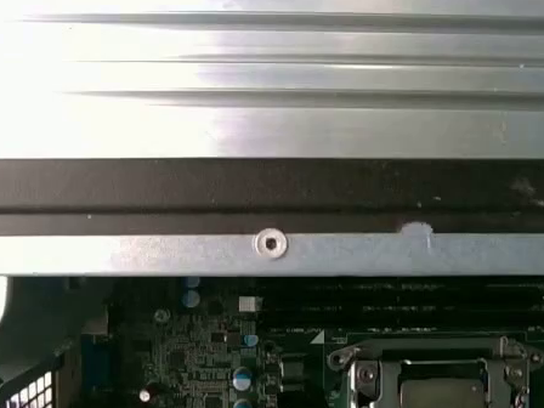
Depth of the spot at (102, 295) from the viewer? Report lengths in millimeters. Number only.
168

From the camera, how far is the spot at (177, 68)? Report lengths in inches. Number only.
9.8

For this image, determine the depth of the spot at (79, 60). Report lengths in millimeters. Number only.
248

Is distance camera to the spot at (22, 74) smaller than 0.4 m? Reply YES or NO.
YES.

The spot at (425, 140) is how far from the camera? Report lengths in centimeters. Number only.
25.1

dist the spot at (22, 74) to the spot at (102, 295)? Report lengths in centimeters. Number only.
14.3

